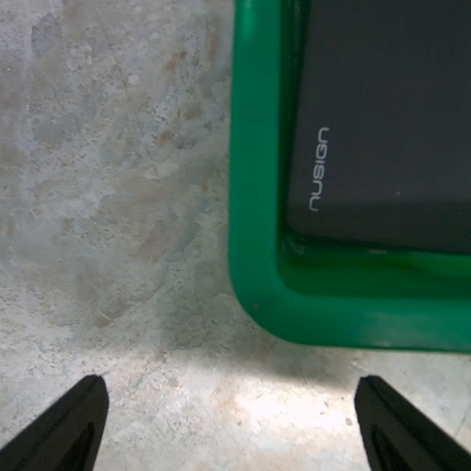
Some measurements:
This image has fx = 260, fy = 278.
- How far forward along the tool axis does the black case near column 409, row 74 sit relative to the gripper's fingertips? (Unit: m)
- Approx. 0.046 meters.
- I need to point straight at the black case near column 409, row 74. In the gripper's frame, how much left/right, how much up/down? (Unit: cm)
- Right: 6.4 centimeters, up: 9.4 centimeters.
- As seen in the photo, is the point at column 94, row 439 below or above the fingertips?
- Below.
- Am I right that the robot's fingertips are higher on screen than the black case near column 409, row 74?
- No.
